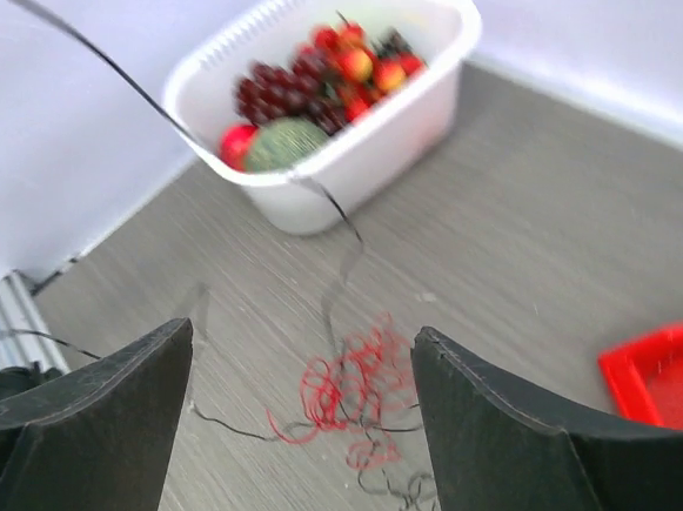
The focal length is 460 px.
the red tray at (642, 371) lateral offset from jaws	302 mm right
the red tray at (642, 371) along-axis distance ahead of gripper	116 mm
